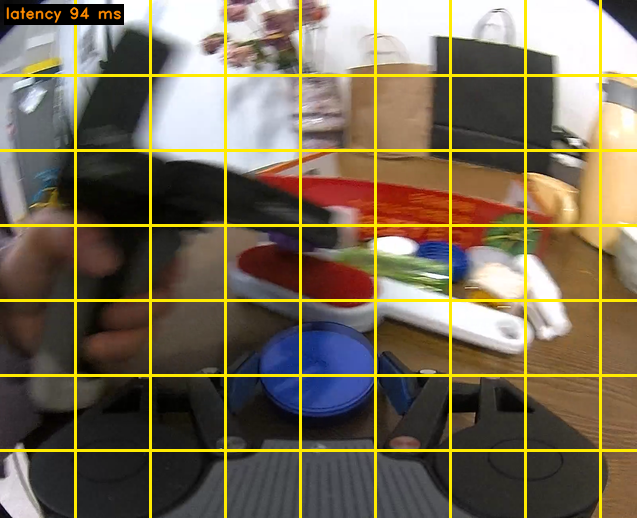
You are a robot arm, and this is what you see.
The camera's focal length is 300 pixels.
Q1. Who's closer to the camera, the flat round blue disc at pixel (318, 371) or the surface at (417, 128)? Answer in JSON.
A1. {"answer": "flat round blue disc at pixel (318, 371)"}

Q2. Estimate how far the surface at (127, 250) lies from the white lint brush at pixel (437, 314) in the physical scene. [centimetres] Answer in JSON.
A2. {"answer_cm": 18.3}

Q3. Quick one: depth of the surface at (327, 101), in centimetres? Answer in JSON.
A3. {"answer_cm": 57.2}

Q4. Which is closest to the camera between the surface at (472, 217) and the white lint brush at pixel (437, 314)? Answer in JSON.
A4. {"answer": "white lint brush at pixel (437, 314)"}

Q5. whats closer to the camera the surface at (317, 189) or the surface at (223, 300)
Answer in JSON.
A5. {"answer": "surface at (223, 300)"}

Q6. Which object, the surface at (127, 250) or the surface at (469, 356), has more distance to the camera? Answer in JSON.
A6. {"answer": "surface at (469, 356)"}

